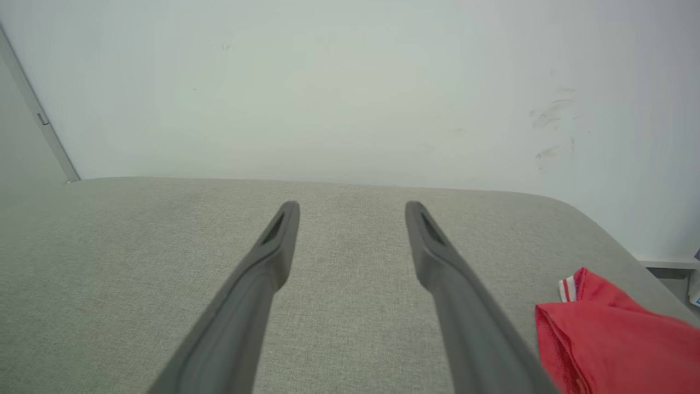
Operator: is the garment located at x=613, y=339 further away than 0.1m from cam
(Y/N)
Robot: Y
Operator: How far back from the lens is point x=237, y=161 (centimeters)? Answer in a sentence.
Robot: From the viewpoint of this photo, point x=237, y=161 is 75.0cm away.
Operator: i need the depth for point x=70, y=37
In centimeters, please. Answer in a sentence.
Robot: From the viewpoint of this photo, point x=70, y=37 is 65.2cm away.
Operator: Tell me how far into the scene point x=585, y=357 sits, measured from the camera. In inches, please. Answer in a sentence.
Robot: The distance from the camera to point x=585, y=357 is 7.6in.
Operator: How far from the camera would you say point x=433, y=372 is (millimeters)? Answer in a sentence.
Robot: Point x=433, y=372 sits 220mm from the camera.
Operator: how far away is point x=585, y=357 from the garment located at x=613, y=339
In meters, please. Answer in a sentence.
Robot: Measured point to point, the garment located at x=613, y=339 and point x=585, y=357 are 0.035m apart.
